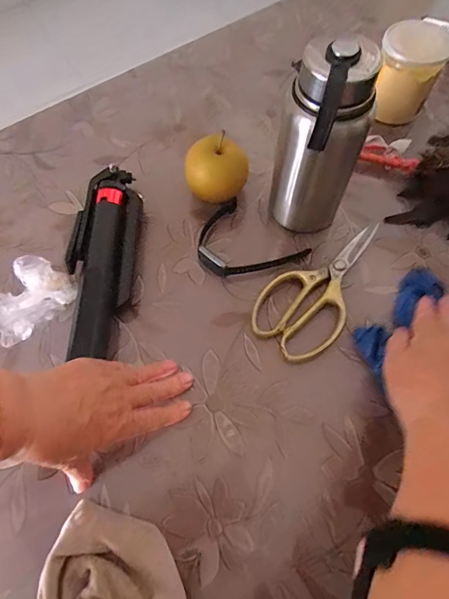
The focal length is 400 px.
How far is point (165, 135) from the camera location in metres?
0.561

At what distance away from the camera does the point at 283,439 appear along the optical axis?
0.413m

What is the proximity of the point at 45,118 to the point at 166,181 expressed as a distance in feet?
0.765

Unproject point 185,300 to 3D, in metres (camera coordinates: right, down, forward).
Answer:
(-0.046, 0.001, 0.467)

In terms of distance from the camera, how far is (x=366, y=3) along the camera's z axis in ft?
2.265

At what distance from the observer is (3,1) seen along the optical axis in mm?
1756

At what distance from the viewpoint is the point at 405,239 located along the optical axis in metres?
0.499

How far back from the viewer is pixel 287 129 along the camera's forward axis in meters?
0.394

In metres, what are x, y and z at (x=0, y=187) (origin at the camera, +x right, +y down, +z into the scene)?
(-0.311, -0.156, 0.532)

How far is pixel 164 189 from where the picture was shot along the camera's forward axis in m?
0.525

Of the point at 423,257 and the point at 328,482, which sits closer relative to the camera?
the point at 328,482

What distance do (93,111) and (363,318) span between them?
49.2 cm

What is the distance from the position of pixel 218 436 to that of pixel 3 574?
22.6cm

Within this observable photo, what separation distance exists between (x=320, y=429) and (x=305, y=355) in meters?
0.074

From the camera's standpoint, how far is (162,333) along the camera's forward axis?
44.9 cm

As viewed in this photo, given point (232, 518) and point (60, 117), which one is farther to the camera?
point (60, 117)

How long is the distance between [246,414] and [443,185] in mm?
376

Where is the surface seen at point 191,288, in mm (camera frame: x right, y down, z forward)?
(-40, -14, 473)

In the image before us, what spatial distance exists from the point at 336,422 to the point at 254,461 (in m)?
0.091

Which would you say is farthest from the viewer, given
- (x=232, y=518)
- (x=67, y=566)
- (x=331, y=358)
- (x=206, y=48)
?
(x=206, y=48)

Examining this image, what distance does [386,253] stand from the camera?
0.489 meters

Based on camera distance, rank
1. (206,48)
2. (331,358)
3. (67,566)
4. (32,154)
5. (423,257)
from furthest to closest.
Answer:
(206,48)
(32,154)
(423,257)
(331,358)
(67,566)
